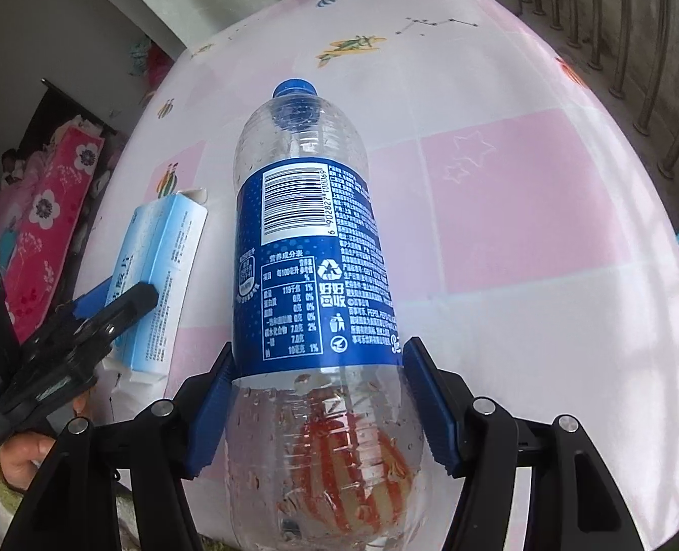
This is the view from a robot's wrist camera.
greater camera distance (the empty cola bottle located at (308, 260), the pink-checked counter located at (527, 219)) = pink-checked counter
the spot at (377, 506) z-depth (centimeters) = 7
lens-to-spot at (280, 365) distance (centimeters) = 8
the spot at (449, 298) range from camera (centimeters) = 13
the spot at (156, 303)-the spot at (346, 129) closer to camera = spot at (346, 129)
